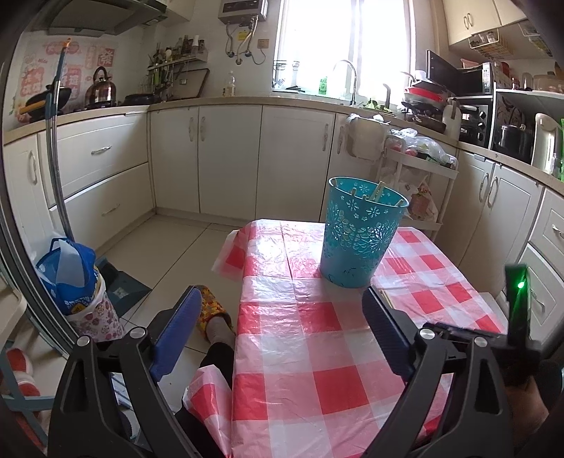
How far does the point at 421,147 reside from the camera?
0.729 metres

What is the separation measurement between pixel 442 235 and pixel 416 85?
100.6 cm

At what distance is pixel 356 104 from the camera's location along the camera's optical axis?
50.38 inches

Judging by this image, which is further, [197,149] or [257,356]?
[197,149]

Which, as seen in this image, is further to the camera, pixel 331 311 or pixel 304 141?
pixel 304 141

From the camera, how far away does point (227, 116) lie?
3.399ft

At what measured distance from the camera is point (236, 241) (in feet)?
1.857

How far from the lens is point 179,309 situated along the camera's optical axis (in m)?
0.089

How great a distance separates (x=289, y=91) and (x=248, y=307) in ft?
5.227

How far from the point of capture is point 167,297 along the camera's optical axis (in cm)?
80.1

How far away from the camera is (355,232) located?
29.9 centimetres

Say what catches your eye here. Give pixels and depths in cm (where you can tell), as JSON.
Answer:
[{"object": "teal perforated basket", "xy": [361, 234], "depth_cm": 29.6}, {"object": "blue bag", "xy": [67, 271]}, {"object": "white trolley", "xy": [420, 176], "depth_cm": 79.0}, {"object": "red-and-white checked table", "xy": [310, 327], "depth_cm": 27.0}]

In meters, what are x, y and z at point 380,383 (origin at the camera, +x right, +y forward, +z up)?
(0.119, 0.189, -0.184)

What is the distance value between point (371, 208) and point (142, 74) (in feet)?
6.813

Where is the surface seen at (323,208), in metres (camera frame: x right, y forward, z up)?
(0.237, 1.205, 0.117)

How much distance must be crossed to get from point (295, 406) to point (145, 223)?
1468 millimetres

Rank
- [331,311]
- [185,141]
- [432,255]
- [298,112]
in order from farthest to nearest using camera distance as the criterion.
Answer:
[185,141], [298,112], [432,255], [331,311]

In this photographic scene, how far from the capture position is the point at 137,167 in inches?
43.43
